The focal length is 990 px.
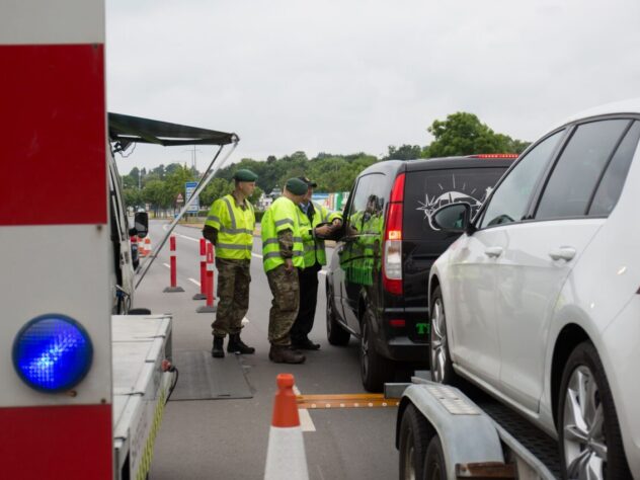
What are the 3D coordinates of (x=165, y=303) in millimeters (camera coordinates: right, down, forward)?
(-2684, 1100, 17246)

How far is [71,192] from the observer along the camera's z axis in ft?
7.09

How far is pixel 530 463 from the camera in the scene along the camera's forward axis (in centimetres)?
345

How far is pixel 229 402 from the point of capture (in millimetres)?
8259

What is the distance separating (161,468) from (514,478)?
311 cm

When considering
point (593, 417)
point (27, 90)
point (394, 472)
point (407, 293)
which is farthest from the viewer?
point (407, 293)

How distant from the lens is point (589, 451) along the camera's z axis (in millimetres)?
3215

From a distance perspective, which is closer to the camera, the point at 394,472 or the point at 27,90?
the point at 27,90

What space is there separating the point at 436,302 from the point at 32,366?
416 centimetres

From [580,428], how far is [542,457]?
0.56 meters

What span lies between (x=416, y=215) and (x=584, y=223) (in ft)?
14.8

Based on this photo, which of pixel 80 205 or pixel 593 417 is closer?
pixel 80 205

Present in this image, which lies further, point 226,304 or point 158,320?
point 226,304

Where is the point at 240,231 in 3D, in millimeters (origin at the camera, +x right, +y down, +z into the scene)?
(-844, -91, 10520)

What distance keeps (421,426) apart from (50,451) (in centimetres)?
245

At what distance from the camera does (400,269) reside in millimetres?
7875

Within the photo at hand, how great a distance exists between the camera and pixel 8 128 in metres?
2.14

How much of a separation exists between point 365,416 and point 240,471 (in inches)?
70.1

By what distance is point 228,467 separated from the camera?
6.21m

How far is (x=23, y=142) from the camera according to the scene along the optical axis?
2.14 meters

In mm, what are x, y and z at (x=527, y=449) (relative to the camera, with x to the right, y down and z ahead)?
(805, 813, 3826)

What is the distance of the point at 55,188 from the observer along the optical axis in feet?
7.08

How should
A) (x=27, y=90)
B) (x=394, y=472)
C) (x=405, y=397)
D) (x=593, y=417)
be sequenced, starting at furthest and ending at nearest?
(x=394, y=472) → (x=405, y=397) → (x=593, y=417) → (x=27, y=90)
